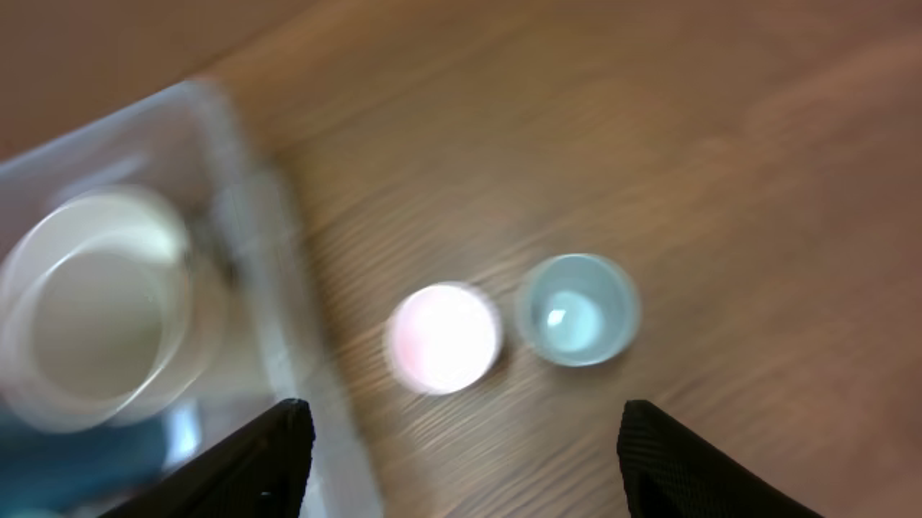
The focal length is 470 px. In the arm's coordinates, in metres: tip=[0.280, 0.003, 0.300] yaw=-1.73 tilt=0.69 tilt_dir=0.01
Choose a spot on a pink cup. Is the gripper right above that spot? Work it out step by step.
Pink cup: pixel (442, 333)
Where the gripper would land: (509, 389)
Offset right in the picture ~ -0.044 m
Offset up in the picture ~ 0.041 m
Picture right, in the arm's axes = (cos(yaw), sin(yaw)) = (cos(-1.73), sin(-1.73)) = (-0.159, -0.987)
Picture up, in the arm's axes = (-sin(yaw), cos(yaw)) = (0.987, -0.159)
Move = offset right * picture right + offset up * picture up = -0.044 * (-0.159, -0.987) + 0.041 * (0.987, -0.159) = (0.047, 0.037) m
Target = tip + move = (0.280, 0.003) + (0.047, 0.037) = (0.327, 0.040) m
Distance to move = sqrt(0.047**2 + 0.037**2) = 0.060 m
Lined up (within 0.02 m)? 0.060 >= 0.02, so no
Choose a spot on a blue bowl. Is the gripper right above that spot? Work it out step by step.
Blue bowl: pixel (578, 304)
Where the gripper would land: (509, 389)
Offset right in the picture ~ 0.061 m
Offset up in the picture ~ 0.070 m
Picture right, in the arm's axes = (cos(yaw), sin(yaw)) = (cos(-1.73), sin(-1.73)) = (-0.159, -0.987)
Picture up, in the arm's axes = (-sin(yaw), cos(yaw)) = (0.987, -0.159)
Move = offset right * picture right + offset up * picture up = 0.061 * (-0.159, -0.987) + 0.070 * (0.987, -0.159) = (0.059, -0.071) m
Target = tip + move = (0.280, 0.003) + (0.059, -0.071) = (0.339, -0.068) m
Distance to move = sqrt(0.059**2 + (-0.071)**2) = 0.092 m
Lined up (within 0.02 m)? 0.092 >= 0.02, so no
